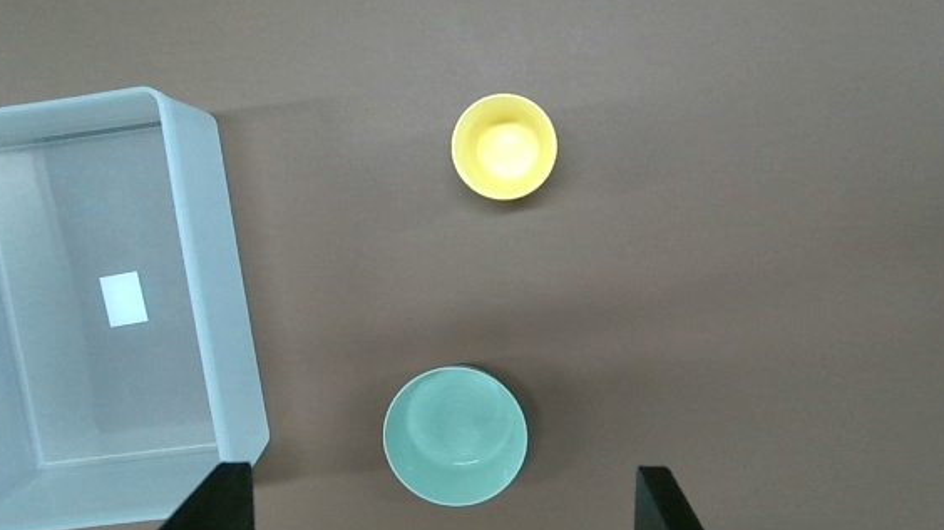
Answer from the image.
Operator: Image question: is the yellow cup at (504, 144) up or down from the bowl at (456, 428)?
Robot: Up.
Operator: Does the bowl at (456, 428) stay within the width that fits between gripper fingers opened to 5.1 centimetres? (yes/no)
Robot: No.
